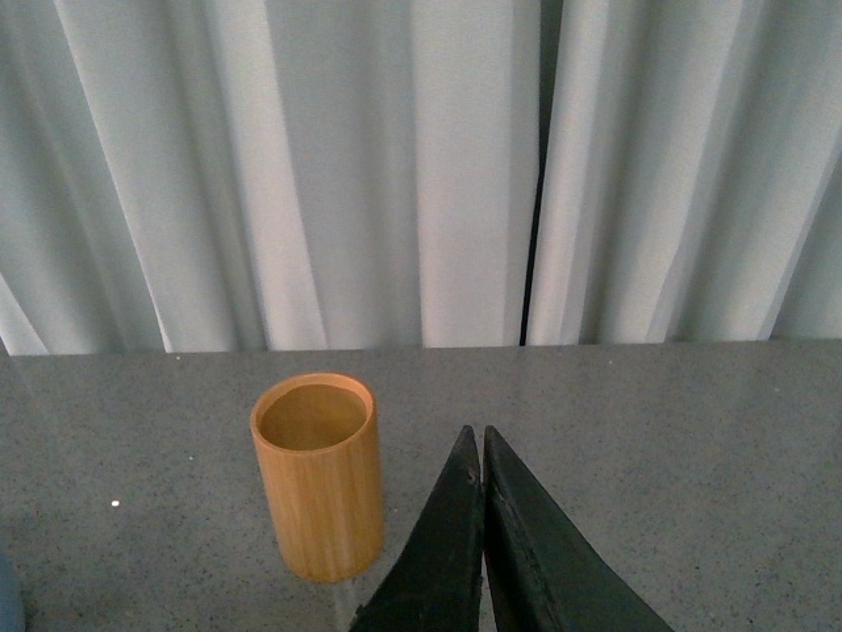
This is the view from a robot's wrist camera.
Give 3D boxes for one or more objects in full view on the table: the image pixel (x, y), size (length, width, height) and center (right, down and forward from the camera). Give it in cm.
orange cup: [316, 437], [7.8, 7.7, 13.3], [-6.9, 11.9, 37.2] cm

